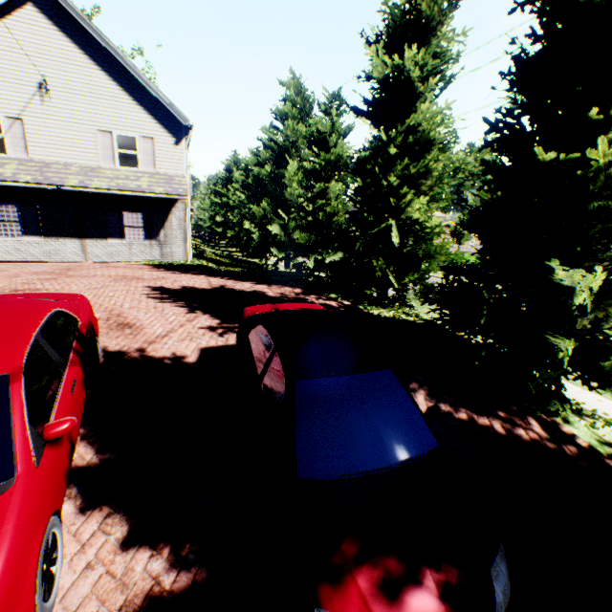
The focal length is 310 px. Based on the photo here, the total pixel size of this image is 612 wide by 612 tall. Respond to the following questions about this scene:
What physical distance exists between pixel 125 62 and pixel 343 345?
17.0 meters

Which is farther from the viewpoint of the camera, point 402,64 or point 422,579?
point 402,64

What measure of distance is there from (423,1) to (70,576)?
13382mm

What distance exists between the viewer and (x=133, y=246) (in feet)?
51.9

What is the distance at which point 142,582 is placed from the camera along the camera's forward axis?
2762 millimetres

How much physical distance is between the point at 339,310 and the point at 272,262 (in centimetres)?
2162

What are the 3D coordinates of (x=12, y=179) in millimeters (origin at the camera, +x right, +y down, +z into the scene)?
(-12018, -5195, 12547)

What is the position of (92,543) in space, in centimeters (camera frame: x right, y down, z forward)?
(-208, 231, 297)

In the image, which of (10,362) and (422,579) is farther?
(10,362)

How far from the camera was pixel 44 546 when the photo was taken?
7.93 feet

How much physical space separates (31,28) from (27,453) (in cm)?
1823

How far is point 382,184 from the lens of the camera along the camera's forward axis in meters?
9.73

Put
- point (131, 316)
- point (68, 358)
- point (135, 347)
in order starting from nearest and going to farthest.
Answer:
1. point (68, 358)
2. point (135, 347)
3. point (131, 316)

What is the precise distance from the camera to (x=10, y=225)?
1681 centimetres

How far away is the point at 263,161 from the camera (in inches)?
993

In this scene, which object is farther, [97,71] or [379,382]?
[97,71]

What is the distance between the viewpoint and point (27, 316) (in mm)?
3553

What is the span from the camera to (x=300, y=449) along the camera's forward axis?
2898 mm

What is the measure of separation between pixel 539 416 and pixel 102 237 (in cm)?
1813

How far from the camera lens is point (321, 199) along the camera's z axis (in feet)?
51.0

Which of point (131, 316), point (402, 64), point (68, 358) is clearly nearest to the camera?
point (68, 358)

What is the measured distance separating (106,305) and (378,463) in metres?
7.64

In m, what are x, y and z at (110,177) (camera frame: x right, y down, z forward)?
(-9.09, -5.98, 14.22)
